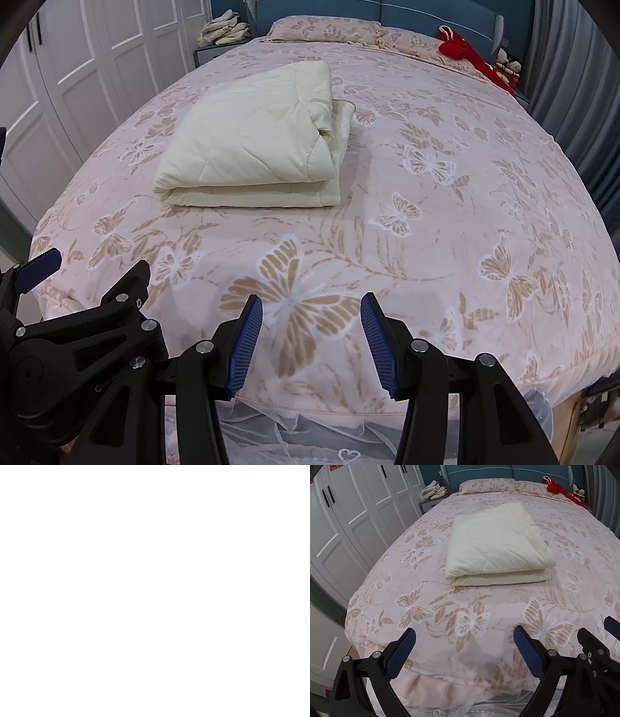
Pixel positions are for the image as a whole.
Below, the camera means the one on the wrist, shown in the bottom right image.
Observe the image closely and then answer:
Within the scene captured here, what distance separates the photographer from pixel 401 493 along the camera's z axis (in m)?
1.10

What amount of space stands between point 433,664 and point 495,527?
0.33m

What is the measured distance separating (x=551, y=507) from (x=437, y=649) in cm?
116.3

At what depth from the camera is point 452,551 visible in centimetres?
28.2

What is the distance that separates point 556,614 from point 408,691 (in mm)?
349

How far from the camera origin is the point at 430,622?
0.873 feet

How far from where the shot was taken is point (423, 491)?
1.35m

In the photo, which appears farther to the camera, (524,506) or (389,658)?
(524,506)

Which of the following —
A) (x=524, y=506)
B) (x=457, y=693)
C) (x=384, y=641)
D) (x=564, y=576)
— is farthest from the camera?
(x=524, y=506)

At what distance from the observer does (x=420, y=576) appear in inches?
14.62

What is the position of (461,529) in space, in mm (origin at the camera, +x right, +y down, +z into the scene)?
(-9, -163, 305)

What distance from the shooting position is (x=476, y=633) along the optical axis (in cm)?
23.5

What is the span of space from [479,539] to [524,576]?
13.5 centimetres

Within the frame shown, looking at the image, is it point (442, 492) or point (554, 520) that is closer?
point (554, 520)

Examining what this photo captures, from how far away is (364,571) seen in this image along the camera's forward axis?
0.88m

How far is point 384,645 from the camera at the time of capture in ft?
0.79

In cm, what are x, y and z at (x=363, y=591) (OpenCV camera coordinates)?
(-40.4, 0.1, 38.6)
